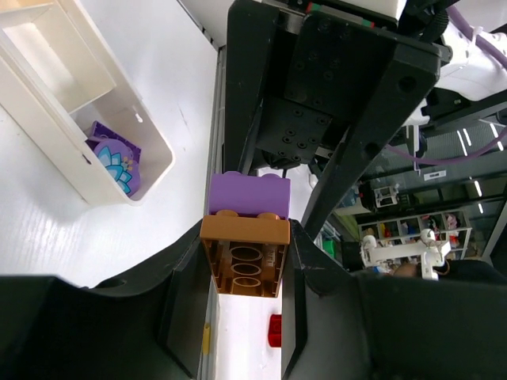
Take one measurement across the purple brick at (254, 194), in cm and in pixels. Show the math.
True size: about 3.2 cm
Opposite edges: (210, 191), (290, 197)
Apparent size = sqrt((290 - 210)^2 + (197 - 191)^2) = 80 px
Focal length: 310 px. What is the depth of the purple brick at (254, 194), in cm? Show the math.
Distance from the camera = focal length * true size / apparent size = 310 * 3.2 / 80 = 12.4 cm
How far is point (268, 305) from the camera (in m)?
0.619
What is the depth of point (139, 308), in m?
0.059
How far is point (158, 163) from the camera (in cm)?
36.2
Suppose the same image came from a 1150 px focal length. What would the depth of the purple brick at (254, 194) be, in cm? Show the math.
Distance from the camera = focal length * true size / apparent size = 1150 * 3.2 / 80 = 46.0 cm
